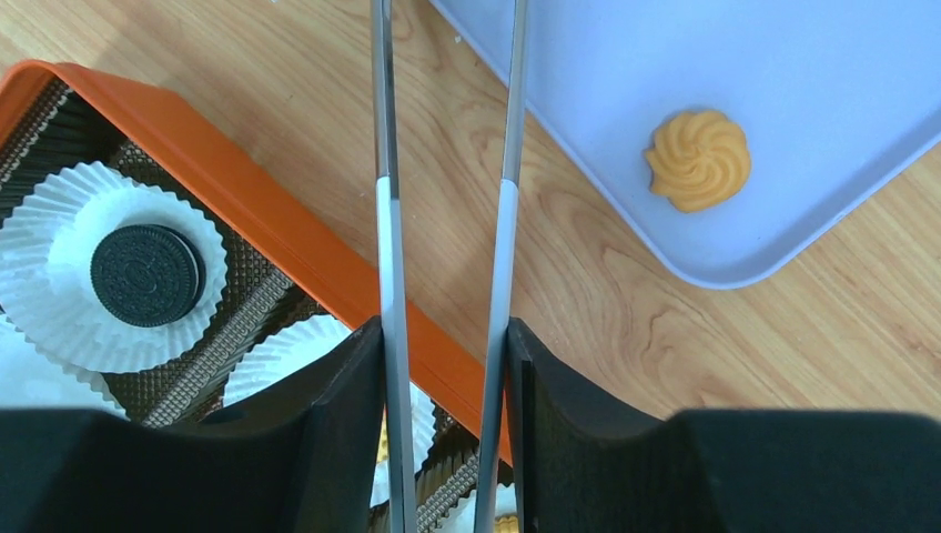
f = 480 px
Q1. Suppose two copies of the swirl cookie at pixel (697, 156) slid sideways at the same speed in opposite directions. Which way, right or left, is the one that exits the photo last going?
A1. left

Q2. Sharing only one half of the picture, right or left, which half would mostly leave out the swirl cookie?
A2. left

